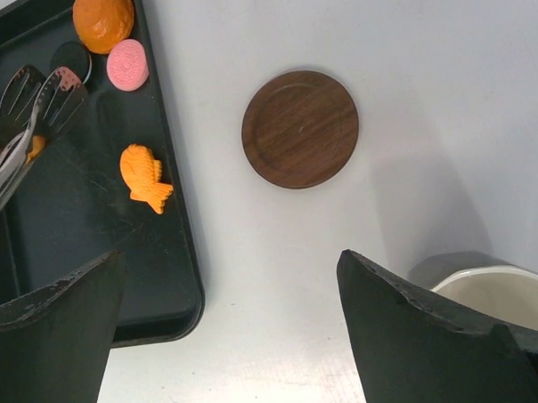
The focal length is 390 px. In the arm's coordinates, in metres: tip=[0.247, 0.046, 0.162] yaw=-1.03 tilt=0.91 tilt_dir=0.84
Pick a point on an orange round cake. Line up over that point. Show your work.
Orange round cake: at (103, 21)
Where the gripper would land: (305, 228)
Gap right in the image ≈ -0.173 m
Gap up in the image ≈ 0.178 m
Image right, in the arm's axes = (cos(yaw), sin(yaw)) = (cos(-1.03), sin(-1.03)) = (0.515, -0.857)
Image up, in the arm's axes = (-sin(yaw), cos(yaw)) = (0.857, 0.515)
Move = gap right × image right + gap up × image up = -0.173 × (0.515, -0.857) + 0.178 × (0.857, 0.515) = (0.063, 0.240) m
Goal = tip + move = (0.247, 0.046) + (0.063, 0.240) = (0.310, 0.286) m
Length of the move = √(0.063² + 0.240²) = 0.248 m
Lined up before the move (within 0.02 m)? 0.248 ≥ 0.02, so no
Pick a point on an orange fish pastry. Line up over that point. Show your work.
Orange fish pastry: at (145, 176)
Where the gripper would land: (305, 228)
Gap right in the image ≈ -0.134 m
Gap up in the image ≈ 0.042 m
Image right, in the arm's axes = (cos(yaw), sin(yaw)) = (cos(-1.03), sin(-1.03)) = (0.515, -0.857)
Image up, in the arm's axes = (-sin(yaw), cos(yaw)) = (0.857, 0.515)
Move = gap right × image right + gap up × image up = -0.134 × (0.515, -0.857) + 0.042 × (0.857, 0.515) = (-0.033, 0.136) m
Goal = tip + move = (0.247, 0.046) + (-0.033, 0.136) = (0.214, 0.182) m
Length of the move = √((-0.033)² + 0.136²) = 0.140 m
Lined up before the move (within 0.02 m)? 0.140 ≥ 0.02, so no
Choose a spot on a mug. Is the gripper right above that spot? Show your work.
Mug: at (523, 298)
Where the gripper would land: (305, 228)
Gap right in the image ≈ 0.139 m
Gap up in the image ≈ -0.039 m
Image right, in the arm's axes = (cos(yaw), sin(yaw)) = (cos(-1.03), sin(-1.03)) = (0.515, -0.857)
Image up, in the arm's axes = (-sin(yaw), cos(yaw)) = (0.857, 0.515)
Move = gap right × image right + gap up × image up = 0.139 × (0.515, -0.857) + (-0.039) × (0.857, 0.515) = (0.038, -0.139) m
Goal = tip + move = (0.247, 0.046) + (0.038, -0.139) = (0.285, -0.093) m
Length of the move = √(0.038² + (-0.139)²) = 0.144 m
Lined up (within 0.02 m)? 0.144 ≥ 0.02, so no
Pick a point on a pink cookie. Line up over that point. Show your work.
Pink cookie: at (127, 65)
Where the gripper would land: (305, 228)
Gap right in the image ≈ -0.157 m
Gap up in the image ≈ 0.142 m
Image right, in the arm's axes = (cos(yaw), sin(yaw)) = (cos(-1.03), sin(-1.03)) = (0.515, -0.857)
Image up, in the arm's axes = (-sin(yaw), cos(yaw)) = (0.857, 0.515)
Move = gap right × image right + gap up × image up = -0.157 × (0.515, -0.857) + 0.142 × (0.857, 0.515) = (0.041, 0.208) m
Goal = tip + move = (0.247, 0.046) + (0.041, 0.208) = (0.288, 0.254) m
Length of the move = √(0.041² + 0.208²) = 0.212 m
Lined up before the move (within 0.02 m)? 0.212 ≥ 0.02, so no
